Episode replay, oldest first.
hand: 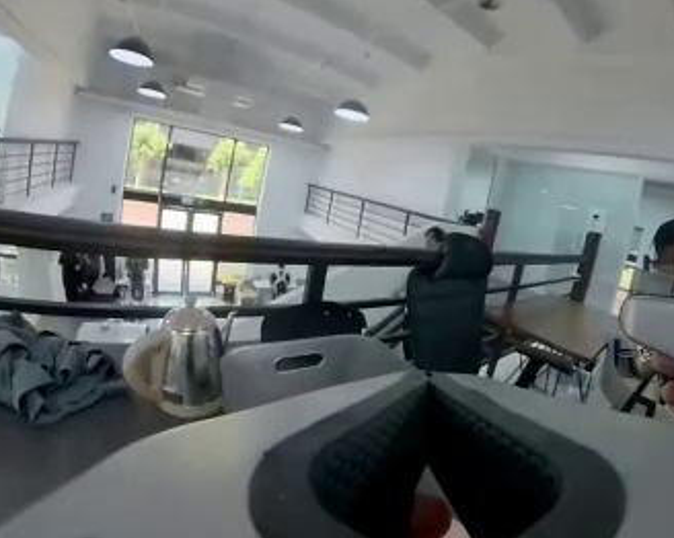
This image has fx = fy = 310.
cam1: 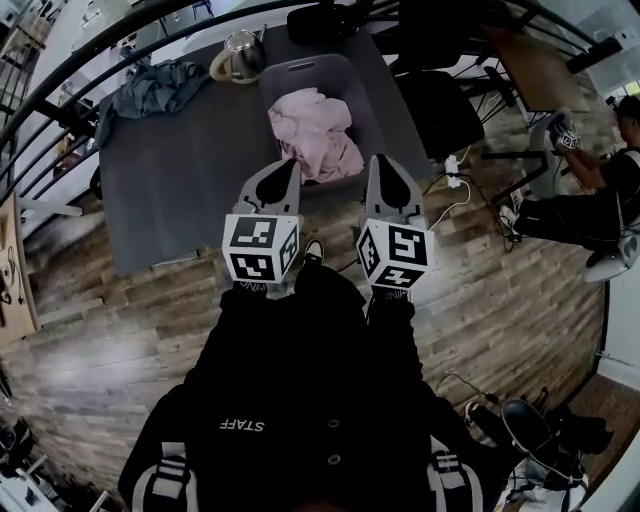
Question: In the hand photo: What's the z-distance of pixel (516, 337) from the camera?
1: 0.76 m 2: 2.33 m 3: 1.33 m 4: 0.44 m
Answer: 3

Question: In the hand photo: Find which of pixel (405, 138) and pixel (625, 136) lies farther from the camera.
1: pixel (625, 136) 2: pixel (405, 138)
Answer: 2

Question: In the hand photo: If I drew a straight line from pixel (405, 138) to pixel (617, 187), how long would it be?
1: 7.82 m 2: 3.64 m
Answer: 2

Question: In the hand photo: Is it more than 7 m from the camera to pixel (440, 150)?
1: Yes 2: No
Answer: 2

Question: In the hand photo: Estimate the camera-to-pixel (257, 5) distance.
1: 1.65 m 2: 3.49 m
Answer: 2

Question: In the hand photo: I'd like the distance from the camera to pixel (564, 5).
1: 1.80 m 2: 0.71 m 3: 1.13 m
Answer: 1

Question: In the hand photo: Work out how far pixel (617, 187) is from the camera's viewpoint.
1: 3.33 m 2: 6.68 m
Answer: 1

